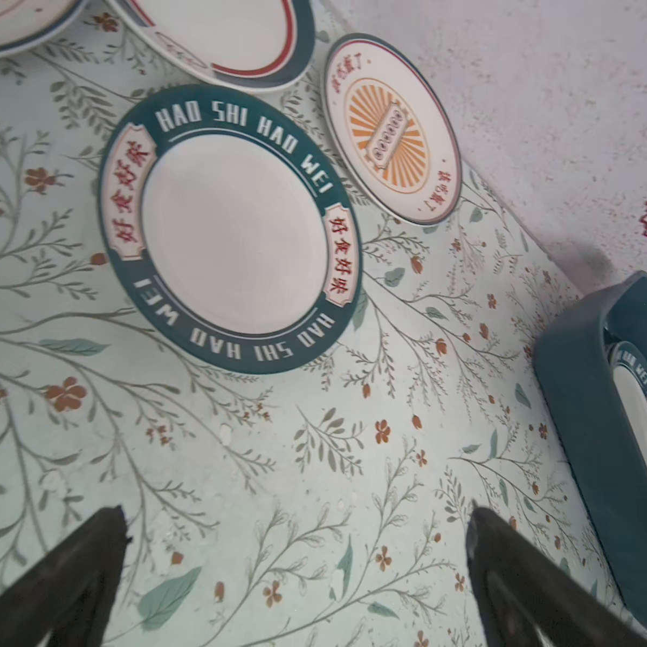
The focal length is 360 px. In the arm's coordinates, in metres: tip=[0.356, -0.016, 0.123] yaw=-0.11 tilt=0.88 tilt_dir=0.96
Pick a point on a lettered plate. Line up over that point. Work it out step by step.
Lettered plate: at (231, 229)
Going straight down, the gripper lands at: (177, 479)
Error right in the picture ≈ 0.022 m
Error up in the picture ≈ 0.145 m
Picture right, in the arm's axes = (cos(yaw), sin(yaw)) = (cos(-0.11), sin(-0.11)) = (0.994, -0.110)
Picture up, in the arm's axes = (-sin(yaw), cos(yaw)) = (0.110, 0.994)
Move = error right * picture right + error up * picture up = 0.022 * (0.994, -0.110) + 0.145 * (0.110, 0.994) = (0.038, 0.142) m
Target = tip + move = (0.356, -0.016) + (0.038, 0.142) = (0.394, 0.126) m
Distance to move = sqrt(0.038^2 + 0.142^2) = 0.147 m
Lined up before moving (within 0.02 m)? 0.147 >= 0.02, so no
